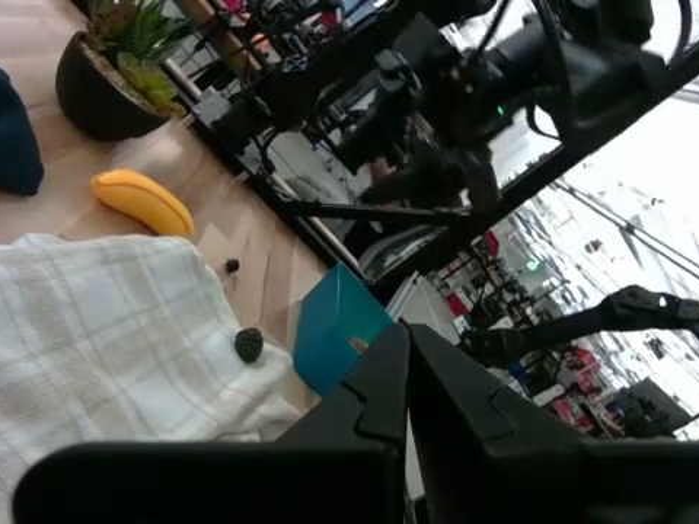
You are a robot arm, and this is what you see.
Estimate the distance between the camera and the small potted plant at 108,73. (in m) A rough figure will do. Just the number.
0.42
The banana at 146,201 less wide than 0.024 m?
no
please estimate depth for the banana at 146,201
(in m) A rough figure will do. Just the number.
0.40
